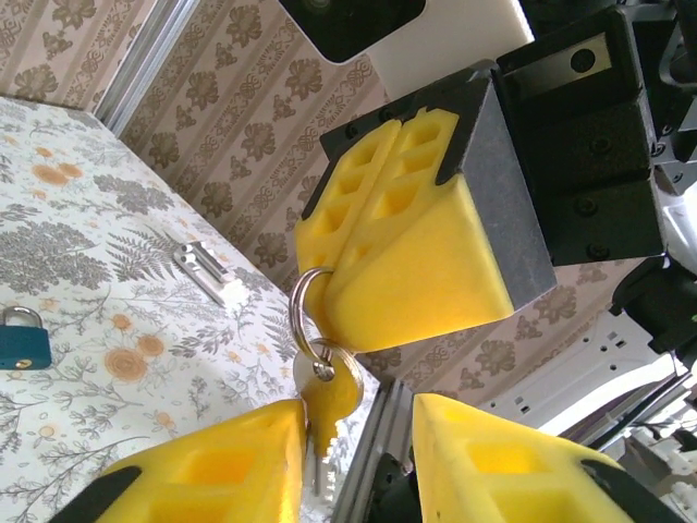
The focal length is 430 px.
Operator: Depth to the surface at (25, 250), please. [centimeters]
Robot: 42.8 cm.
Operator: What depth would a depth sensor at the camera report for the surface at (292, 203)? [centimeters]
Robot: 76.5 cm or so.
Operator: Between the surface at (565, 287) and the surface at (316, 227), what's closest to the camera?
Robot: Looks like the surface at (316, 227).
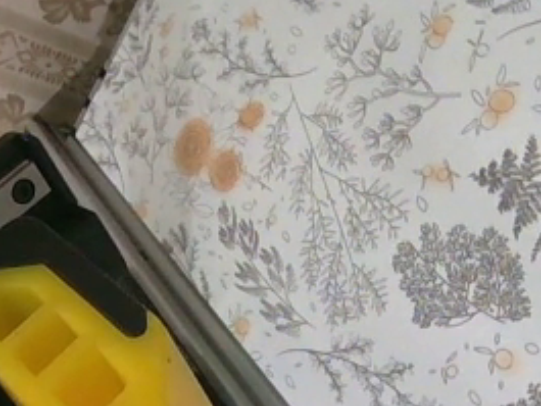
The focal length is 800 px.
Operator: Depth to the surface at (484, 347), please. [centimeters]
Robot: 38.5 cm.
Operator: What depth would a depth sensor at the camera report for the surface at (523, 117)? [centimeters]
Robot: 39.8 cm or so.
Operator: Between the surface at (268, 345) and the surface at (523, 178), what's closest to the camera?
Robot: Looks like the surface at (523, 178).
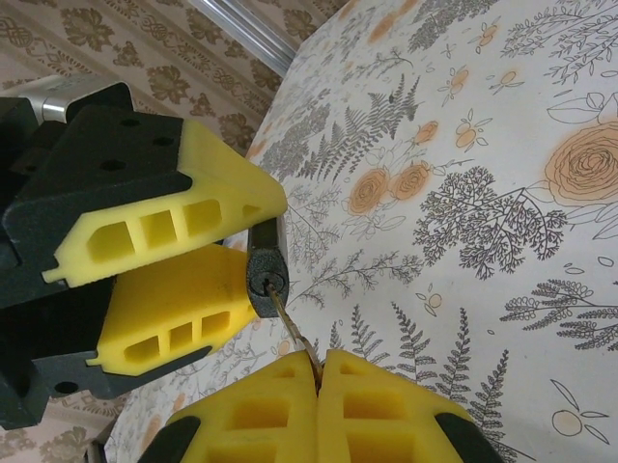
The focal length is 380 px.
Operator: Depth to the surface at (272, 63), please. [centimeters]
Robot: 74.2 cm.
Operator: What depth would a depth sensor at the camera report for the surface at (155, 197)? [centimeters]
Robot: 9.1 cm or so.
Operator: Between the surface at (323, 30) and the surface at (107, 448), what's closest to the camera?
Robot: Looks like the surface at (107, 448).
